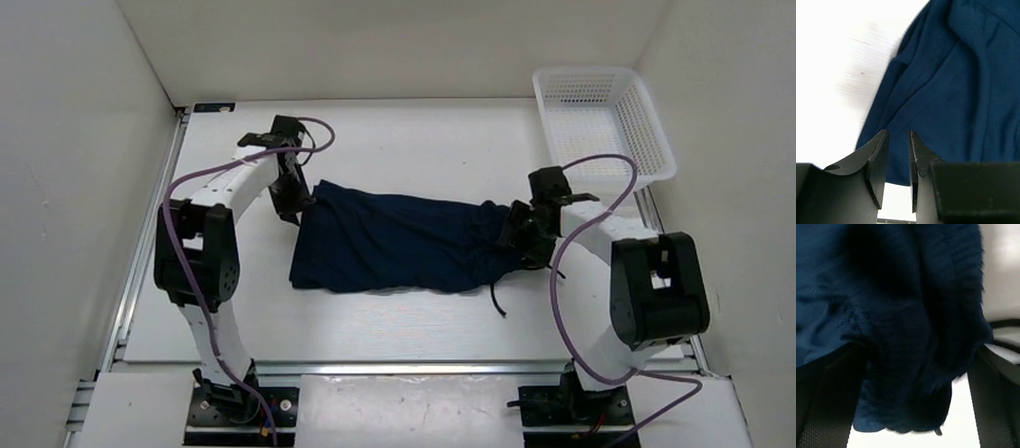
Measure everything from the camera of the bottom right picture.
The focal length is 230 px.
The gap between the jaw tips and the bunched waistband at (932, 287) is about 4.6 centimetres.
